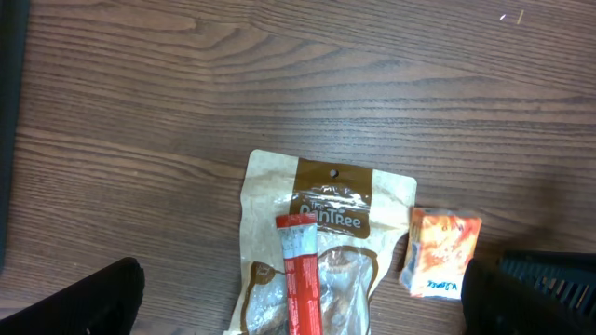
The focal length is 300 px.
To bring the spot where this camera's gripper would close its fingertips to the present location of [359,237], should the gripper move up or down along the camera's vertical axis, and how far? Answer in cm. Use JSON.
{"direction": "down", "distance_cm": 2.4}

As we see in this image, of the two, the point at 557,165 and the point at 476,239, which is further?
the point at 557,165

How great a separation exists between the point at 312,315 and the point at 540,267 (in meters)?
0.173

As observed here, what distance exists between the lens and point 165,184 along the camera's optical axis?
0.275 metres

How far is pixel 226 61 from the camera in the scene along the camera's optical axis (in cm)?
26.8

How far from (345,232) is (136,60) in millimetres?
237

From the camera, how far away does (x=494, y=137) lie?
0.913 feet

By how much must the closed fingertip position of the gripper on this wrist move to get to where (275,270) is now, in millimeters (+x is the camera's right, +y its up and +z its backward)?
(-20, -55, -169)

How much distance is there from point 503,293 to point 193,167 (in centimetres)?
25.1

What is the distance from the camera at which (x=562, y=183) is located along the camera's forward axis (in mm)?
283

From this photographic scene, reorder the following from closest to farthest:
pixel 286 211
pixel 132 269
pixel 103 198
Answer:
1. pixel 132 269
2. pixel 286 211
3. pixel 103 198

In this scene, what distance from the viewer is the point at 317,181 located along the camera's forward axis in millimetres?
265

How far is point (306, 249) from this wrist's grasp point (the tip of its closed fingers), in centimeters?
15.5

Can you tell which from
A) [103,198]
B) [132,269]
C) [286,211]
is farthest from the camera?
[103,198]

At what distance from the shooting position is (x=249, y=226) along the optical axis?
269mm

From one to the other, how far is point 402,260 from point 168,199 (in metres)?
0.225

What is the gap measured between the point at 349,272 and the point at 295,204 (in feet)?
0.248

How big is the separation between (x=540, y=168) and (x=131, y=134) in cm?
37.9

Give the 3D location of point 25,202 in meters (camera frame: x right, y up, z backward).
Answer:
(-0.250, -0.031, -0.274)

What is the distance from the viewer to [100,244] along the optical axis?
278 millimetres

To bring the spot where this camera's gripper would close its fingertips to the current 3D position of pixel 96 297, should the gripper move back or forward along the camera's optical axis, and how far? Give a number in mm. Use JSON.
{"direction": "back", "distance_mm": 21}

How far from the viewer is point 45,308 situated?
63 millimetres

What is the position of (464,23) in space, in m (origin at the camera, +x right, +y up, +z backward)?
(0.149, 0.131, -0.270)

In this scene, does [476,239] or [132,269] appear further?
[476,239]

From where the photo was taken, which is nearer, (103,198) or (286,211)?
(286,211)

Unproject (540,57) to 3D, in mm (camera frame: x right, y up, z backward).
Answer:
(221, 102, -274)

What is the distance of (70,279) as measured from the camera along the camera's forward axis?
28.0 centimetres
